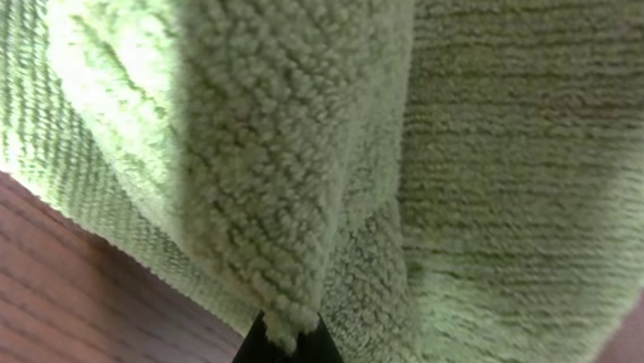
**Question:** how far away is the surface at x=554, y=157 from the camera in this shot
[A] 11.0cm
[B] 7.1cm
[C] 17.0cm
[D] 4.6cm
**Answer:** [A] 11.0cm

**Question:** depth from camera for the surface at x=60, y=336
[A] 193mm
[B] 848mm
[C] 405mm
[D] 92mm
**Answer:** [D] 92mm

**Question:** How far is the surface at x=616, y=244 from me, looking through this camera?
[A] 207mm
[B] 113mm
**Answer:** [B] 113mm

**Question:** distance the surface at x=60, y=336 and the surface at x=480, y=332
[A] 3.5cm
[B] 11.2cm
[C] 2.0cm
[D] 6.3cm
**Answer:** [B] 11.2cm

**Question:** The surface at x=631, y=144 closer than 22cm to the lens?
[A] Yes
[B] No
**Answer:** [A] Yes

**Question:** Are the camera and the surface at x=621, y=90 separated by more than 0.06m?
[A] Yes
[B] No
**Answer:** [A] Yes

